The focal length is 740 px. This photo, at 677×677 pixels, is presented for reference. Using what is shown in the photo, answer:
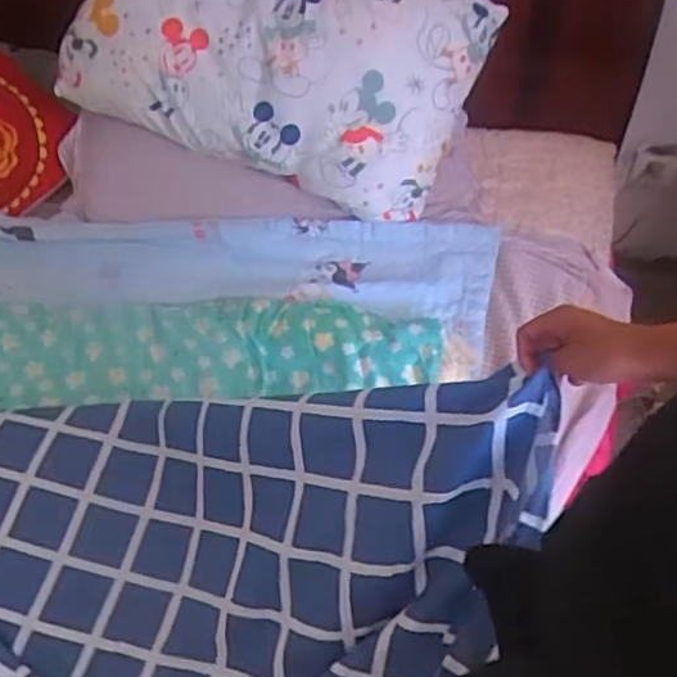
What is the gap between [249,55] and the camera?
1.083 meters

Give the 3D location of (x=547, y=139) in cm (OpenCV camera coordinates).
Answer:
(37.0, -35.3, 130.3)

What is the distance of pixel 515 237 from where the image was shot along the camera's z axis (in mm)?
1174

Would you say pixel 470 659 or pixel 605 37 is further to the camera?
pixel 605 37

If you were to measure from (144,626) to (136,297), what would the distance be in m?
0.525

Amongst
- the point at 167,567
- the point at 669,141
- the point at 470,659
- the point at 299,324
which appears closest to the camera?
the point at 470,659

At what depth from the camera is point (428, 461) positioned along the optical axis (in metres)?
0.690

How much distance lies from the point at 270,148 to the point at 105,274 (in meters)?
0.331

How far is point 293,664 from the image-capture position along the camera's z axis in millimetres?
781

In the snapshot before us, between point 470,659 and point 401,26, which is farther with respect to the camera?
point 401,26

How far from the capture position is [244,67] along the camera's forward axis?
1.089 meters

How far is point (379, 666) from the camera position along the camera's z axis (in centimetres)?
73.5

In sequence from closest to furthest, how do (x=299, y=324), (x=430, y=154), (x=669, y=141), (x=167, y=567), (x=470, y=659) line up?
1. (x=470, y=659)
2. (x=167, y=567)
3. (x=299, y=324)
4. (x=430, y=154)
5. (x=669, y=141)

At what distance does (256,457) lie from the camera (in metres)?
0.831

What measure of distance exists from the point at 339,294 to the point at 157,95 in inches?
15.96

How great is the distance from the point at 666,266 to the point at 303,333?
1009mm

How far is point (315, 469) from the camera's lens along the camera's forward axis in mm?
779

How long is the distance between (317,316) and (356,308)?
6.5cm

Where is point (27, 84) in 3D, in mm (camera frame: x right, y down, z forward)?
(-523, -428, 1213)

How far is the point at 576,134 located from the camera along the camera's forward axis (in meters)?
1.293

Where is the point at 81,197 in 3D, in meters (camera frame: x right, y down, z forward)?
(-0.427, -0.235, 1.210)

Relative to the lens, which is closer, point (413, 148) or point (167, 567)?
point (167, 567)

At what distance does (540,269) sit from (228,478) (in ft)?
1.910
